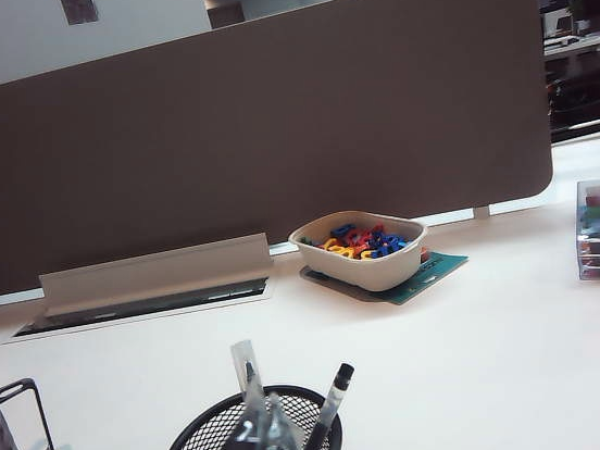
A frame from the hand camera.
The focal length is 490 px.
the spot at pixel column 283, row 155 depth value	28 inches.
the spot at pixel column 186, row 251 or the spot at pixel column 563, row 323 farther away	The spot at pixel column 186, row 251.
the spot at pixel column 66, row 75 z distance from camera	28 inches.
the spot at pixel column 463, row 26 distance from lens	25 inches.
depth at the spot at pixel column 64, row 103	28 inches.
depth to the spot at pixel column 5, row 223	32 inches.
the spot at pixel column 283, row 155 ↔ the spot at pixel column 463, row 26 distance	12 inches.
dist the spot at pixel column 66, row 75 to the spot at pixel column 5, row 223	10 inches.
